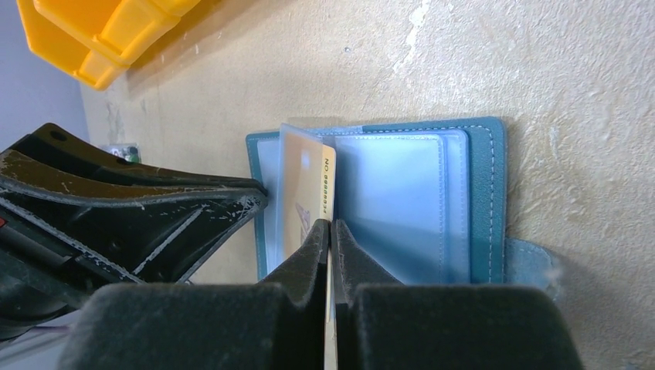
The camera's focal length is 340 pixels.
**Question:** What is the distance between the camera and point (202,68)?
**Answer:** 24.7 centimeters.

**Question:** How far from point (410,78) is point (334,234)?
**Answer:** Around 6.7 centimeters.

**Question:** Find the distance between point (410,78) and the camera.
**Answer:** It's about 13.0 centimeters away.

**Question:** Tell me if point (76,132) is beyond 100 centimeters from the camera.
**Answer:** No

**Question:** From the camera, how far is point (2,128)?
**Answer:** Maybe 55.7 centimeters.

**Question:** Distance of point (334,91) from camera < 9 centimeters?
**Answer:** No

